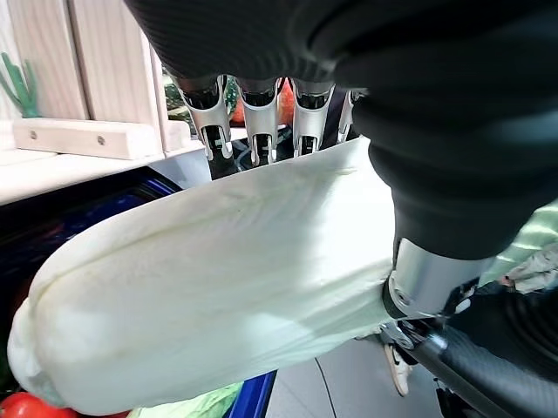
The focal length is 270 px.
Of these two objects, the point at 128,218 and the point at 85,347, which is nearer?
the point at 85,347

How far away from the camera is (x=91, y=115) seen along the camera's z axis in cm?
27.0

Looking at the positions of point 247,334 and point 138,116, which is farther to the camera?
point 138,116

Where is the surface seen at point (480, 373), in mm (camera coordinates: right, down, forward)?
(110, 83, 154)

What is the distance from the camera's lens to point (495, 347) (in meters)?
0.164

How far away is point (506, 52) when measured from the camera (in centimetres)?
3.7

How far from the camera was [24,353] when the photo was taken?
0.312 feet

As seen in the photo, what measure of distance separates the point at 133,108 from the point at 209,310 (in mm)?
242

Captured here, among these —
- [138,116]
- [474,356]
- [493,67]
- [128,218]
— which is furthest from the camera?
[138,116]

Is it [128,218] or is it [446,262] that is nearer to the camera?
[446,262]

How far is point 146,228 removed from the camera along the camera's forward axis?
0.106 metres

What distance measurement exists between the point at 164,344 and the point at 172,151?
0.705 ft

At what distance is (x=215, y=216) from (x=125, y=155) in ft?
0.587

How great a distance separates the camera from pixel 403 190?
6.1 cm

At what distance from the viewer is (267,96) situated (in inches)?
4.98

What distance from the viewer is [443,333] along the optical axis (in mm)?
170

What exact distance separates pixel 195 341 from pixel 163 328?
0.039 feet

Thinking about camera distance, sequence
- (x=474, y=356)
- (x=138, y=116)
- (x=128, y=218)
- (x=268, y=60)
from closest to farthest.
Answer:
(x=268, y=60) < (x=128, y=218) < (x=474, y=356) < (x=138, y=116)

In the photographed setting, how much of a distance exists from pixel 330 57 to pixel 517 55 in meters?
0.031

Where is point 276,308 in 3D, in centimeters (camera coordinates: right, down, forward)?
(-0.3, 3.1, 10.0)

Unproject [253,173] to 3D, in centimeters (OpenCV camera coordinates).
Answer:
(-1.4, -2.4, 12.4)

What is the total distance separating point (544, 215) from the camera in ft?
0.370

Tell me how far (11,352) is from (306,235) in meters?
0.114
